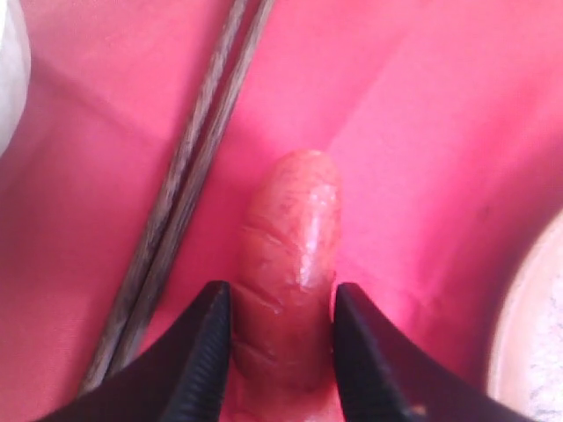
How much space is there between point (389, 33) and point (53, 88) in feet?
0.356

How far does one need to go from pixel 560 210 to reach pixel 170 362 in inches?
4.41

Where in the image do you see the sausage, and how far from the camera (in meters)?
[290,220], 0.103 meters

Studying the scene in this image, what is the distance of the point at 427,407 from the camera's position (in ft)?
0.206

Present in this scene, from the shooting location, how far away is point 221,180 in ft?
0.446

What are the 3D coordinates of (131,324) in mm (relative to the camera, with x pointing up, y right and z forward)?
(-39, -44, 129)

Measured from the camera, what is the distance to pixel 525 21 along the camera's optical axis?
14.1 centimetres

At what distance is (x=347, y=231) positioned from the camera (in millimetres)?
134

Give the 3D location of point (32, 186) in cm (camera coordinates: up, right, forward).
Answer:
(0.2, -7.7, 13.6)

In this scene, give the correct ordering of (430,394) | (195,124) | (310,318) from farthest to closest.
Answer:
(195,124), (310,318), (430,394)

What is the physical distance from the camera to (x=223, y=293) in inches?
4.13

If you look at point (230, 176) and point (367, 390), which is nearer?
point (367, 390)

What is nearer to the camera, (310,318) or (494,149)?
(310,318)

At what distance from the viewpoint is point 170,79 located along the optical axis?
0.139 m

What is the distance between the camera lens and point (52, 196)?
135 mm

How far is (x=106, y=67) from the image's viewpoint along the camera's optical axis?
0.140 meters

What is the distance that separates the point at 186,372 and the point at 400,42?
0.117 m

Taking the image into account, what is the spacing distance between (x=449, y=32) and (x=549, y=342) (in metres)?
0.098
